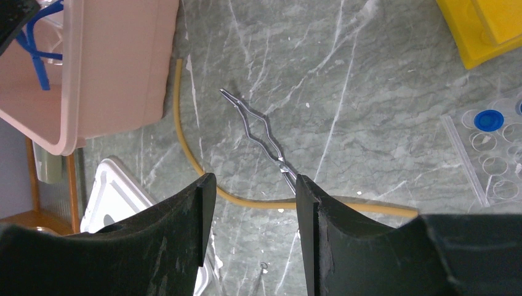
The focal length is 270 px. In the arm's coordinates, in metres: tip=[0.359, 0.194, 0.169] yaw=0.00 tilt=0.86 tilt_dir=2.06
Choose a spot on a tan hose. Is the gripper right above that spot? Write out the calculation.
Tan hose: at (242, 201)
Spot straight below the gripper: (333, 146)
Error right in the image ≈ -0.115 m
Error up in the image ≈ -0.080 m
Image right, in the arm's axes = (cos(yaw), sin(yaw)) = (cos(0.00), sin(0.00)) = (1.000, 0.000)
Image up, in the arm's axes = (-sin(yaw), cos(yaw)) = (0.000, 1.000)
Move = error right × image right + error up × image up = -0.115 × (1.000, 0.000) + (-0.080) × (0.000, 1.000) = (-0.115, -0.080) m
Goal = tip + move = (0.359, 0.194) + (-0.115, -0.080) = (0.244, 0.114) m
Length of the move = √((-0.115)² + (-0.080)²) = 0.140 m
Lined up (within 0.02 m)? 0.140 ≥ 0.02, so no
